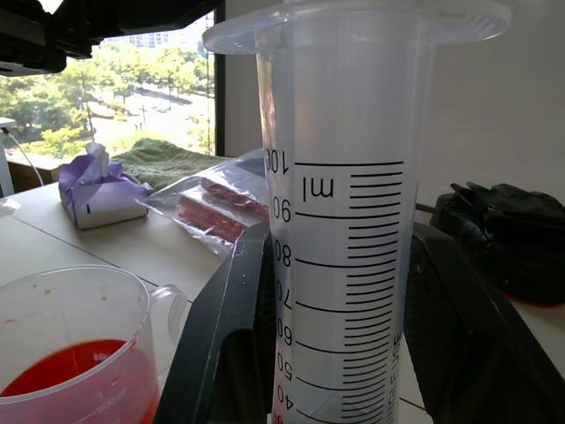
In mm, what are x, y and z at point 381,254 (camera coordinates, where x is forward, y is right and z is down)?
(71, 20, 9)

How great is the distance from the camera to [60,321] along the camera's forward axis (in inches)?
8.53

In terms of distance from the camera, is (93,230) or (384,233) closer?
(384,233)

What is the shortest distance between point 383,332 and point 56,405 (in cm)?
14.0

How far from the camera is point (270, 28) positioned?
2.59 inches

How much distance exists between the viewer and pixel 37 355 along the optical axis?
8.20 inches

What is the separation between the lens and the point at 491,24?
0.07m

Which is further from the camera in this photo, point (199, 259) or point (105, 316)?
point (199, 259)

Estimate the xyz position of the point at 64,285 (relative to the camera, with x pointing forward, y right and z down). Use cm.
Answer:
(21.2, -13.2, 4.7)

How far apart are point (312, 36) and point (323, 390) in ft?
0.25

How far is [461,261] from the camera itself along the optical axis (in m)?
0.07

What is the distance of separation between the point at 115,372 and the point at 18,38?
0.444 feet

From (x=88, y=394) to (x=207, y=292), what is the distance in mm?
122

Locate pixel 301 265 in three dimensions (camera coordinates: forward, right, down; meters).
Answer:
(0.074, 0.004, 0.012)

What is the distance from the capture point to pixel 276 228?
7.6 cm

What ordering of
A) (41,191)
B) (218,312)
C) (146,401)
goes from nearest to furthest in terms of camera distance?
(218,312) → (146,401) → (41,191)

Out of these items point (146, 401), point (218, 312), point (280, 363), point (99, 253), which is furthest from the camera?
point (99, 253)

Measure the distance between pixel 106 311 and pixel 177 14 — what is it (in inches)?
7.29

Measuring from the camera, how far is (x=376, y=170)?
6.5 cm

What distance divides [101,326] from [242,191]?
0.26 meters

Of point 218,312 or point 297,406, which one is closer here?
point 218,312

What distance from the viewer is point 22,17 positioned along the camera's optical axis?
4.56 inches

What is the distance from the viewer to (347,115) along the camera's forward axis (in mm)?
63
